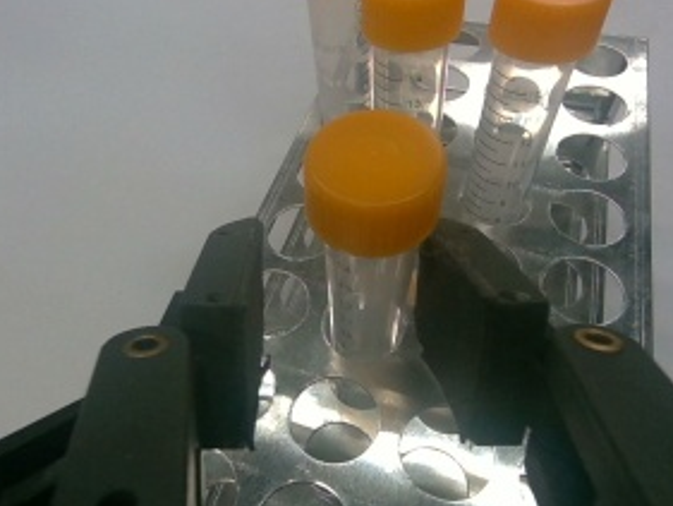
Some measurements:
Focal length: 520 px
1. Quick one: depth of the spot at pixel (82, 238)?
9.2 inches
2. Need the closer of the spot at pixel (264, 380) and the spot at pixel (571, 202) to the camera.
The spot at pixel (264, 380)
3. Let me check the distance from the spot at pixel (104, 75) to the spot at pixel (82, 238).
5.0 inches
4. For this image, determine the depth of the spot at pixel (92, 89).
11.8 inches
